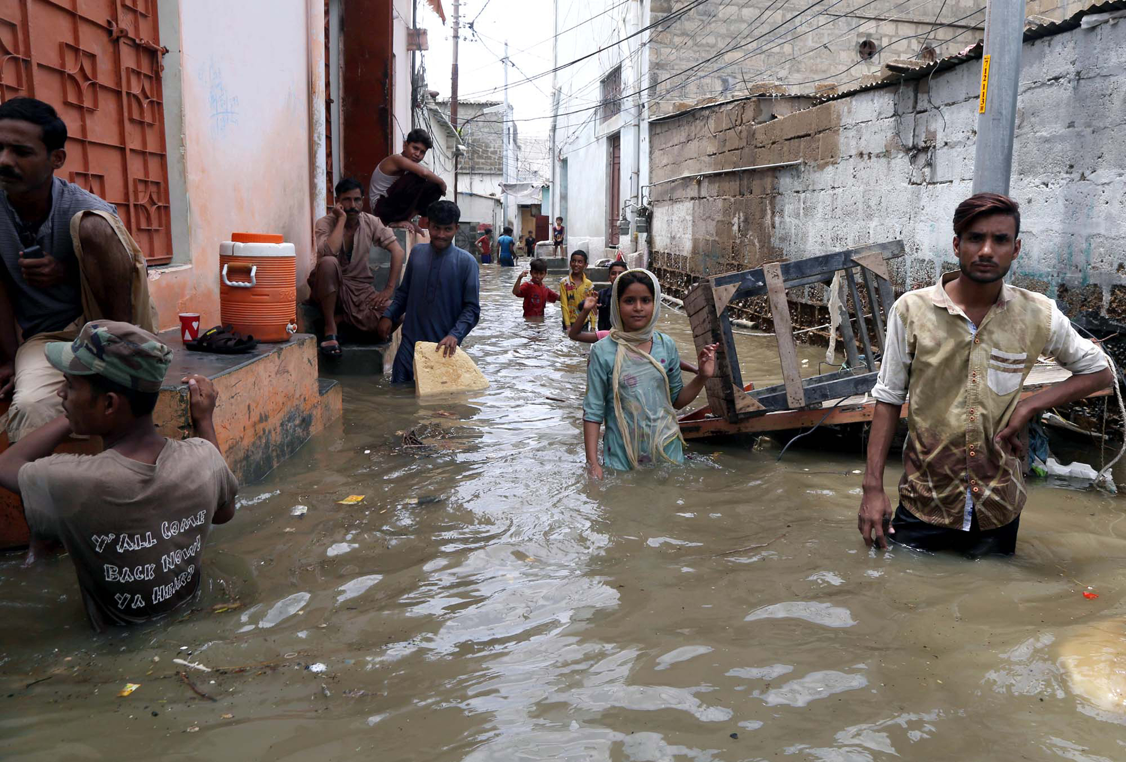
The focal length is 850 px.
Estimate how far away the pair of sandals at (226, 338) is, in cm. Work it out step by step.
Edge pixels: (184, 343), (258, 342)
Actual span ≈ 39.2 cm
Span in pixels = √((258 - 184)² + (343 - 342)²) = 74 px
Depth = focal length · actual span / span in pixels = 850 · 39.2 / 74 = 450.3 cm
